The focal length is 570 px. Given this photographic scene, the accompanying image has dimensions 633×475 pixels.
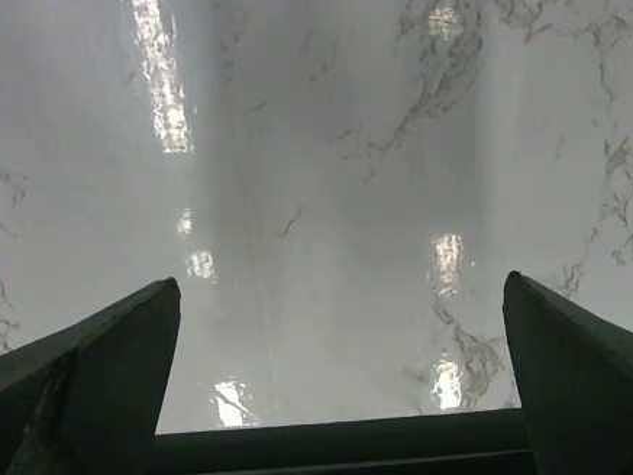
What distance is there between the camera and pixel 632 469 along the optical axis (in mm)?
82

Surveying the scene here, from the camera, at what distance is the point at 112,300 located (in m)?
0.19

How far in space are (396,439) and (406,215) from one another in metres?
0.09

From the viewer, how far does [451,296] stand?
0.18m

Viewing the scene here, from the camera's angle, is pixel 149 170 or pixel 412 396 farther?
pixel 412 396

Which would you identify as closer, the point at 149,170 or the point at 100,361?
the point at 100,361

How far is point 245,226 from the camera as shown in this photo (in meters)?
0.18

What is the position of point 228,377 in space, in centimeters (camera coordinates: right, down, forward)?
(-3.0, 4.8, 19.9)

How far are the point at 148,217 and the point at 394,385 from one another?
0.10 m

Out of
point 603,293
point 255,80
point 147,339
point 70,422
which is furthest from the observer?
point 603,293

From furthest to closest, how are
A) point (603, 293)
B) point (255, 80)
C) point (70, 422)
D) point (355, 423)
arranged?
point (355, 423)
point (603, 293)
point (255, 80)
point (70, 422)

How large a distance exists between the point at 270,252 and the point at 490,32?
3.58 inches

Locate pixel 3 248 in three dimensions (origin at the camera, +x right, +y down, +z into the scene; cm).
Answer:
(-9.7, 0.3, 18.0)

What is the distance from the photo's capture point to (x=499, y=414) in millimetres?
205

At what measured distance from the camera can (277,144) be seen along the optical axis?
0.17m

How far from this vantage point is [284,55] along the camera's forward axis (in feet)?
0.51

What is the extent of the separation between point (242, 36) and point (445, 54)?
0.06 m

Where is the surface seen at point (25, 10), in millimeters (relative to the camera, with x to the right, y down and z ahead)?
(-77, -60, 151)

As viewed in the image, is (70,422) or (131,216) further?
(131,216)

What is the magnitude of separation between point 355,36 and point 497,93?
0.04m

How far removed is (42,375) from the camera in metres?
0.09

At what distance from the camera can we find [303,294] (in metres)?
0.18

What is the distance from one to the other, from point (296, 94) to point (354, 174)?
0.094 ft
